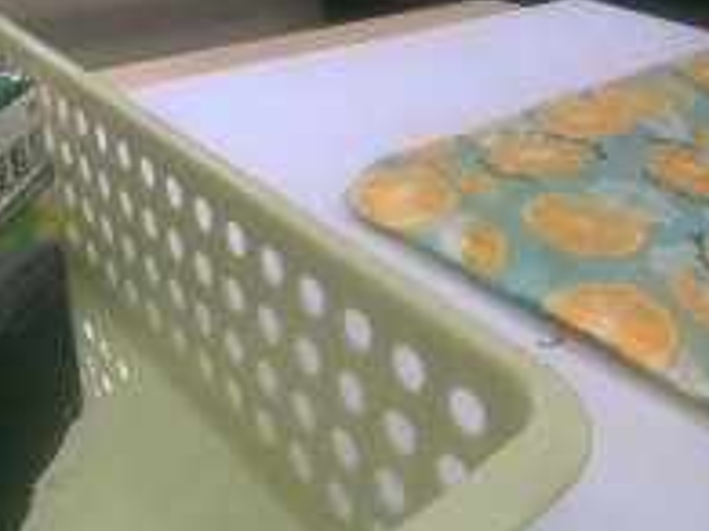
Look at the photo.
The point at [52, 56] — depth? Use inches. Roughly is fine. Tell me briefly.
Its depth is about 10 in.
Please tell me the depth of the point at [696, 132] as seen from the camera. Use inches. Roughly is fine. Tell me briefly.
Close to 17 in.
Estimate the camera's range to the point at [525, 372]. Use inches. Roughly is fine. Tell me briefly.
5 in.
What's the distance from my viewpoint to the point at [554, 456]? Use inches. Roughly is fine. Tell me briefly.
5 in or so.
